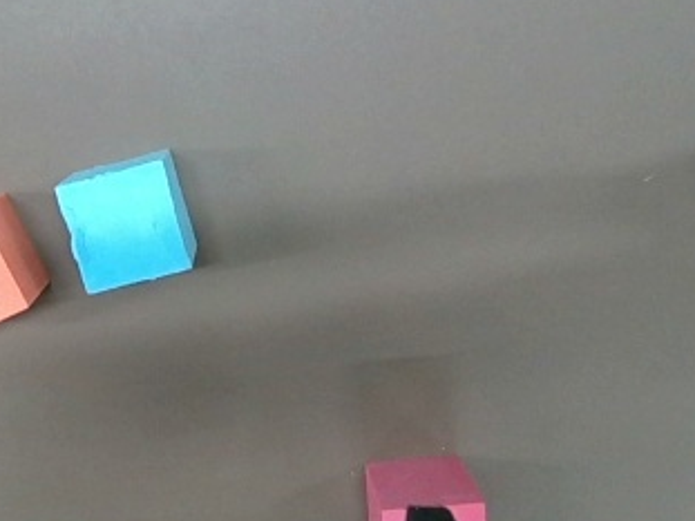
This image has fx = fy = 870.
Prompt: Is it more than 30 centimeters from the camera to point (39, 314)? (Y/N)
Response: Y.

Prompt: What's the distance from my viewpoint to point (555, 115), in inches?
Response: 20.6 inches.

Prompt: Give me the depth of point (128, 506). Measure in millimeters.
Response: 543 millimeters.

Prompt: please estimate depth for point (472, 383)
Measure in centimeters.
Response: 55.5 centimeters.

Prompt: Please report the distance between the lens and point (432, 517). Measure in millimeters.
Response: 150 millimeters.

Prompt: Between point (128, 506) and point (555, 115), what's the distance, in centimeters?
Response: 35.3 centimeters.

